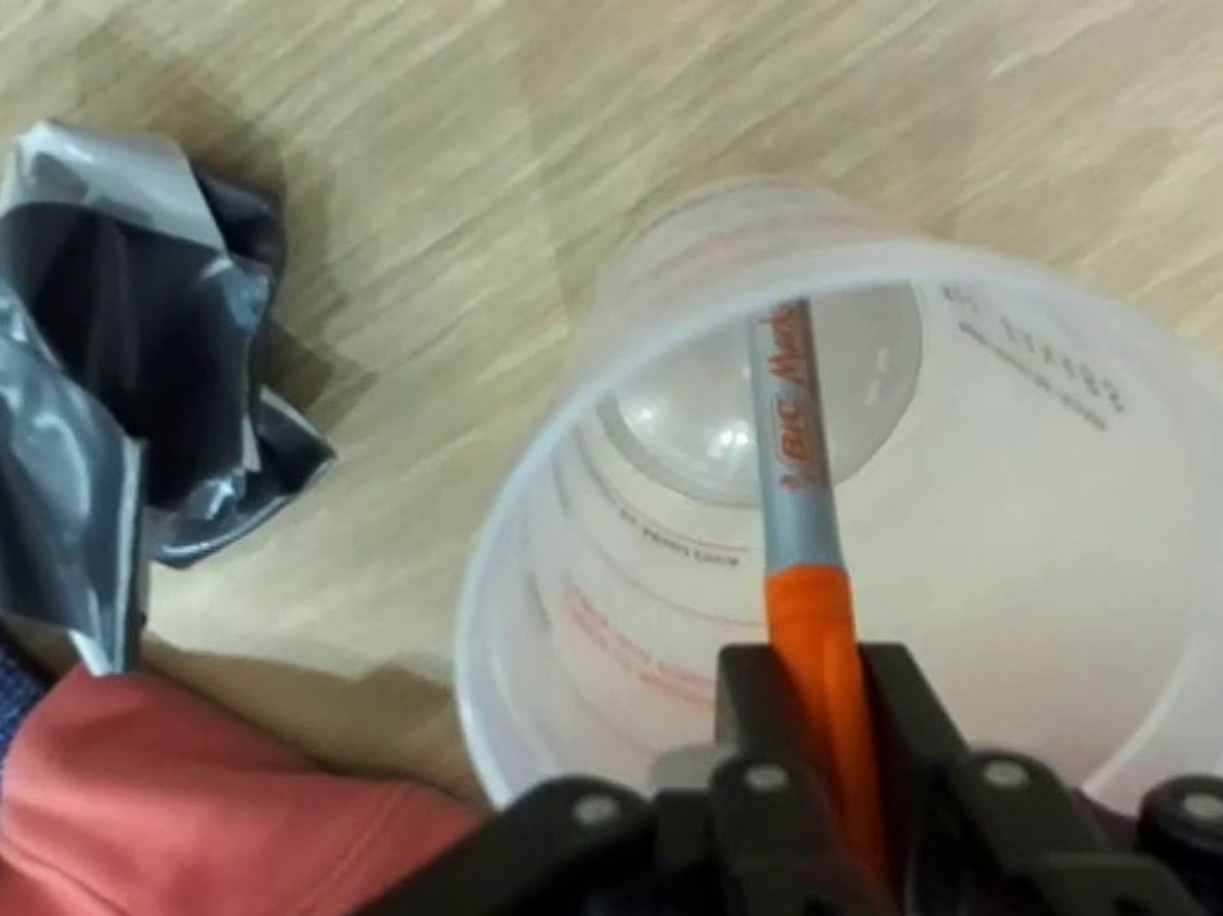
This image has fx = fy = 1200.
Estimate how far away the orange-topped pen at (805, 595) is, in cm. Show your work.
Physical size: about 1.2 cm
Endpoints: (764, 602), (850, 589)
Size in pixels = sqrt((850 - 764)^2 + (602 - 589)^2) = 87 px
Depth = focal length * physical size / size in pixels = 1200 * 1.2 / 87 = 16.6 cm
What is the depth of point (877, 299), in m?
0.228
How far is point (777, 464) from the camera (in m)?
0.178
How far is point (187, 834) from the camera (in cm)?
25.1
